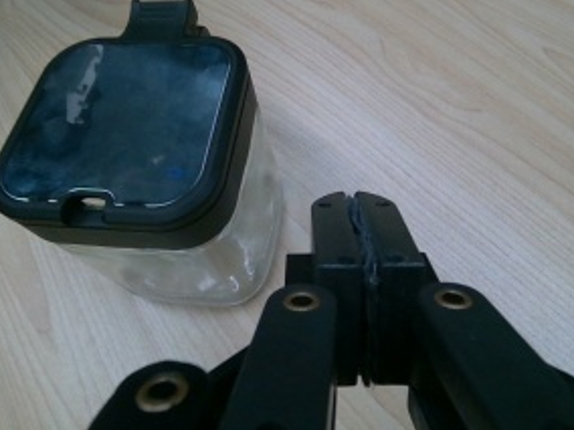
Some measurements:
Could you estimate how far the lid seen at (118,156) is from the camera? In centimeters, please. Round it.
13
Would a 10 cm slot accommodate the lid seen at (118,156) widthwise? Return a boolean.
True
